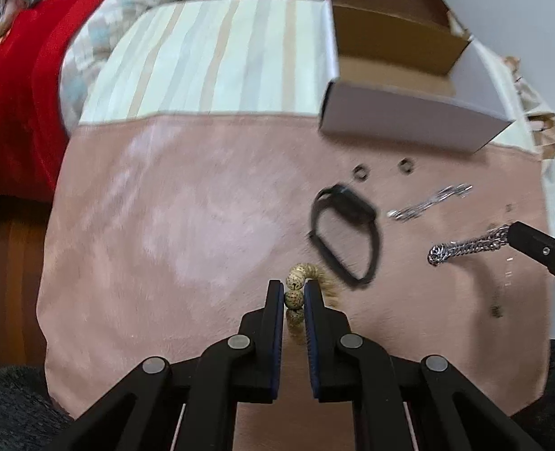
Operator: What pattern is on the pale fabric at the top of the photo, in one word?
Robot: Stripes
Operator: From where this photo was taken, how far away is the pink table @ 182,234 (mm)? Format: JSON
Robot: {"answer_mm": 206}
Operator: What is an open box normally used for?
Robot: Holding or storing things
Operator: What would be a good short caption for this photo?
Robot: A black gripper reaches over a pinkish surface scattered with small accessories.
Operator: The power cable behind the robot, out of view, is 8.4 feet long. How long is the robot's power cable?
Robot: The power cable is 8.4 feet long.
